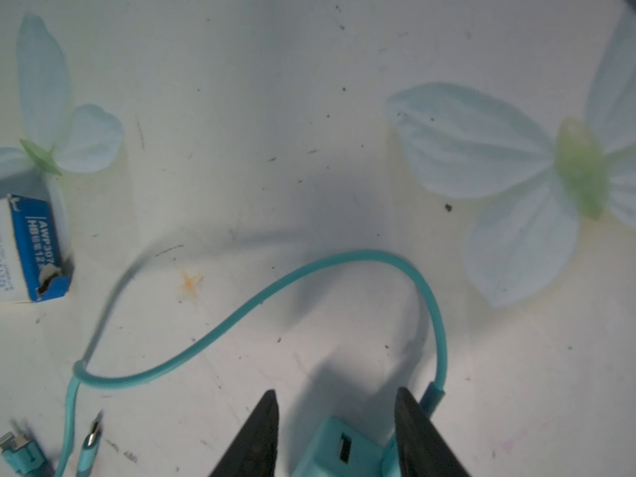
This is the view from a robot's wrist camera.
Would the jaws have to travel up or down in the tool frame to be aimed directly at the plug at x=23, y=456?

It's down in the gripper's frame.

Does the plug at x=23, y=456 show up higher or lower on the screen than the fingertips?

In the camera image, the plug at x=23, y=456 appears lower than the fingertips.

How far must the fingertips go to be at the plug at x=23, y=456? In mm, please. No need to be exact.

Distance from the fingertips to the plug at x=23, y=456: 202 mm.

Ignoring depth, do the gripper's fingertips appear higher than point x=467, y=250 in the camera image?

No.

